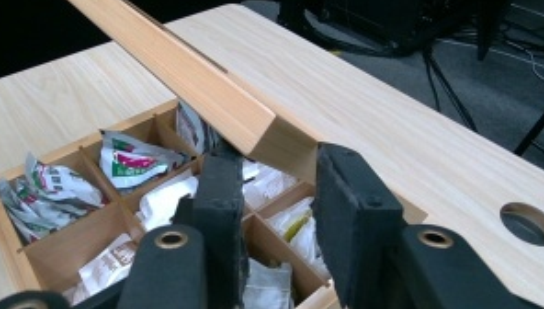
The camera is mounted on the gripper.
Give a pixel on the lid, and its distance along the optical axis in centimeters.
(158,48), 12.3 cm
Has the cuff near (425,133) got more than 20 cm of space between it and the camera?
I don't see any cuff in this image.
Camera-to-point at (535,228) range? Tell me briefly.
40.4 cm from the camera.
